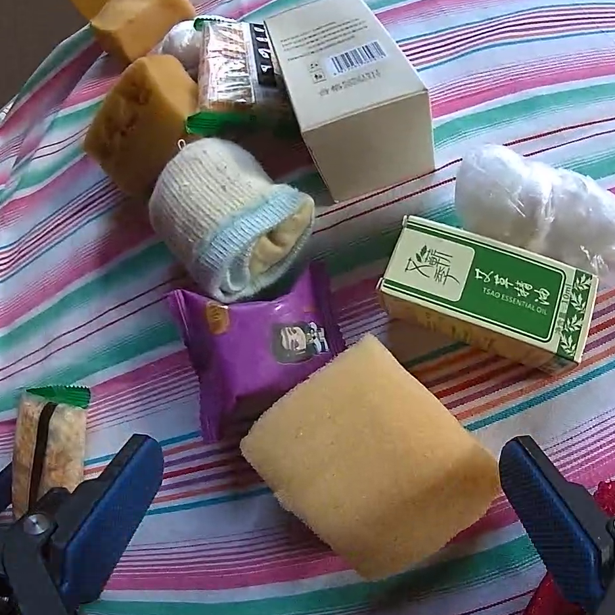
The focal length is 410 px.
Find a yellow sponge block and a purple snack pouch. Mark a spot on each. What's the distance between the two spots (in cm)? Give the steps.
Yellow sponge block: pixel (368, 464), depth ≈ 10.9 cm
Purple snack pouch: pixel (267, 345), depth ≈ 13.4 cm
Gap across the image ≈ 4.5 cm
Depth gap = 13.4 - 10.9 = 2.5 cm
Distance = √(gap across the image² + depth gap²) = √(4.5² + 2.5²) = 5.1 cm
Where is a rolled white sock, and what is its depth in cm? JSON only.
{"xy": [227, 216], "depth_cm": 14.4}
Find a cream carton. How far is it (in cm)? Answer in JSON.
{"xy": [352, 89], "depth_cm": 13.3}
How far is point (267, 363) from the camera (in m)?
0.133
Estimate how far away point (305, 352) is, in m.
0.138
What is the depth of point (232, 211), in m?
0.144
